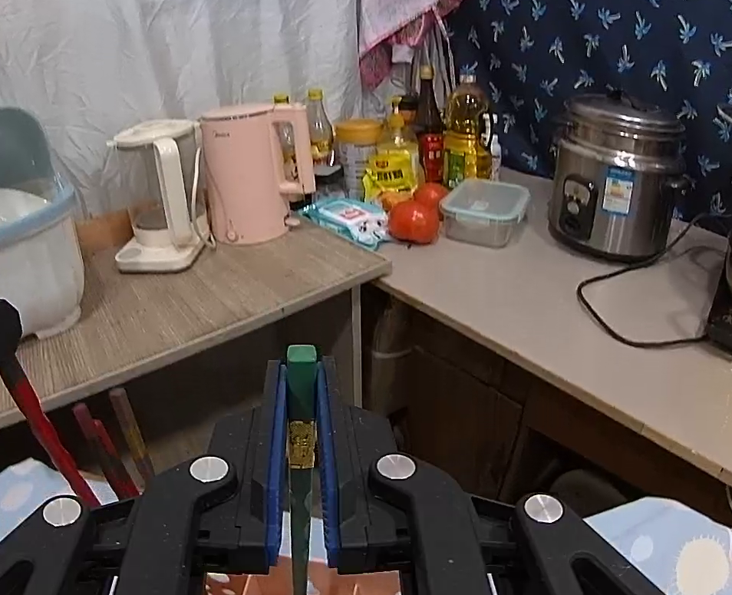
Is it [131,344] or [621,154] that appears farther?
[621,154]

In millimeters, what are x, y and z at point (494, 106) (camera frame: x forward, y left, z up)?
(1188, -361, 507)

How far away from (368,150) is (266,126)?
0.267m

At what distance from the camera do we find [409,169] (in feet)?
3.012

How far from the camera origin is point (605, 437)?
0.598 meters

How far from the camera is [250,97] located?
35.83 inches

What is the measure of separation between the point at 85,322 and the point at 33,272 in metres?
0.125

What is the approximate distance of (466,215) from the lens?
81.3 cm

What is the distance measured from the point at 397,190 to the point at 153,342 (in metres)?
0.565

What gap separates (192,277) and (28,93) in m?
0.436

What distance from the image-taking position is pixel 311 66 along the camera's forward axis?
0.958 meters

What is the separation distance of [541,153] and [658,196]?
1.656 feet

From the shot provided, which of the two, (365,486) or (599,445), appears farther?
(599,445)

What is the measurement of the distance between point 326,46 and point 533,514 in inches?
42.18

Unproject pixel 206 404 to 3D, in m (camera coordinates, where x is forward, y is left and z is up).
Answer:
(0.942, 0.327, -0.228)

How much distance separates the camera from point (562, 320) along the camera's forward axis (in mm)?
637

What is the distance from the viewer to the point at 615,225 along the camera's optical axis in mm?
720

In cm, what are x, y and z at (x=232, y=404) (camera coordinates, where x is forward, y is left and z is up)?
(94.4, 27.2, -22.4)

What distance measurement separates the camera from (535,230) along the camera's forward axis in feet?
2.919

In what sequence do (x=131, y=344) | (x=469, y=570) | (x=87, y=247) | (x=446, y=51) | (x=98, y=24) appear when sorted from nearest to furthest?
(x=469, y=570) < (x=131, y=344) < (x=98, y=24) < (x=87, y=247) < (x=446, y=51)

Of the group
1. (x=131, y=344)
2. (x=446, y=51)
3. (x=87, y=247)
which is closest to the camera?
(x=131, y=344)

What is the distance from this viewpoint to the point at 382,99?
1.120 m

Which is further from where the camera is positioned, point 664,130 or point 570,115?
point 570,115
